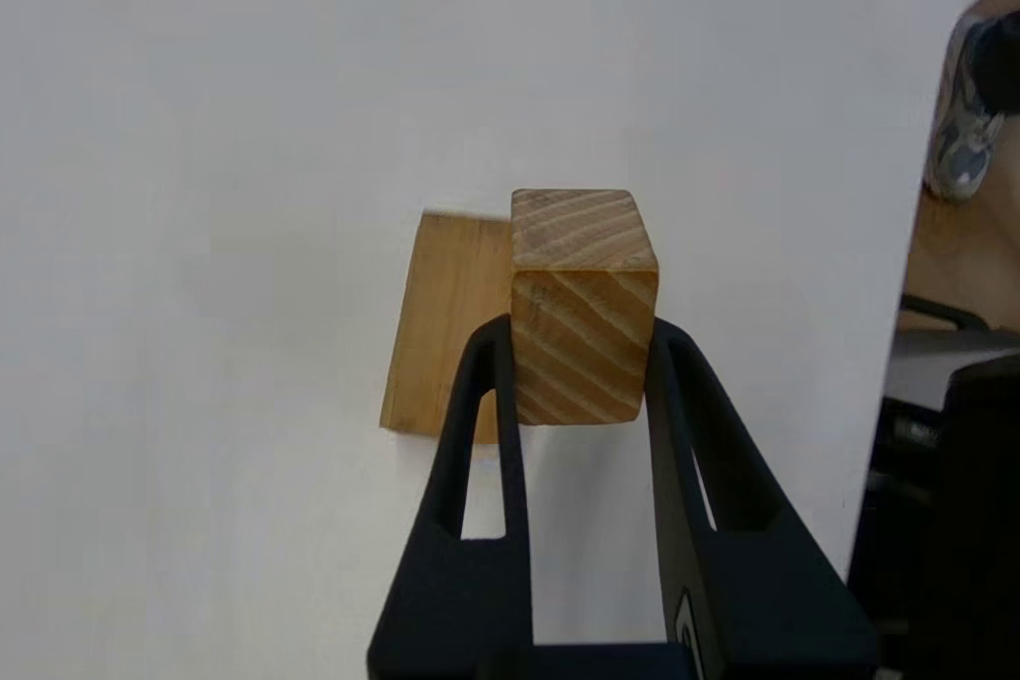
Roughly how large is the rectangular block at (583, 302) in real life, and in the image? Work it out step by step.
True size ≈ 4.7 cm
Opposite edges: (583, 190), (583, 423)
Size in pixels = 423 - 190 = 233 px
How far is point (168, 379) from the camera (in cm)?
19.9
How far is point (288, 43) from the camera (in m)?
0.220
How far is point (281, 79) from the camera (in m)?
0.218
